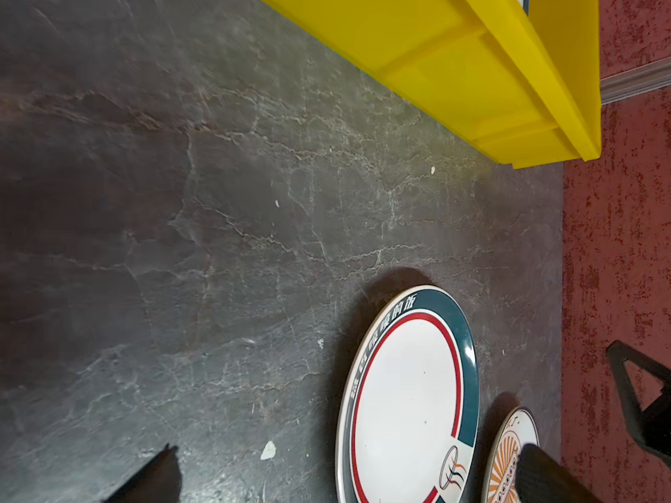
the spot at pixel (0, 395) z-depth - 11.1 cm
Euclidean distance the spot at pixel (18, 147) to the spot at pixel (317, 51) - 15.7 cm
the spot at pixel (422, 321) distance to camera - 26.8 cm
real distance the spot at pixel (422, 321) to the spot at pixel (0, 395) - 23.6 cm
